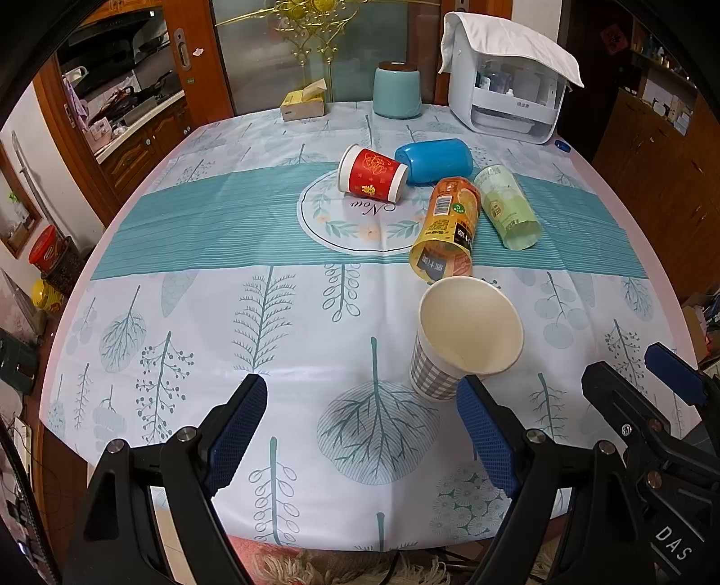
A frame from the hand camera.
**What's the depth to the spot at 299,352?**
9.8 in

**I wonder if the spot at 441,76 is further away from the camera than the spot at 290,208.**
yes

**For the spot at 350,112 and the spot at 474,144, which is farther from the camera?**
the spot at 350,112

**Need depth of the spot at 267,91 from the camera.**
23.6 in

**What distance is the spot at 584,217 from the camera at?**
13.9 in

